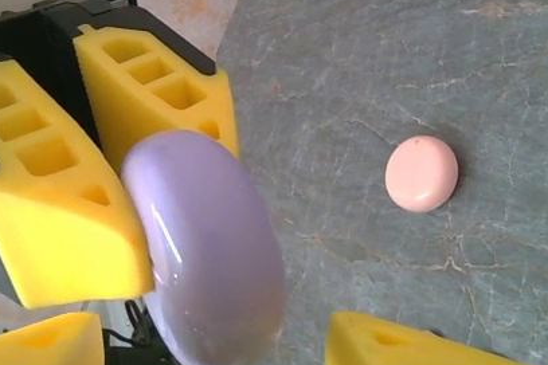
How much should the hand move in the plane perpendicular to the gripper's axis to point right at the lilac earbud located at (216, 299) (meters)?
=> 0.000 m right, then 0.009 m up
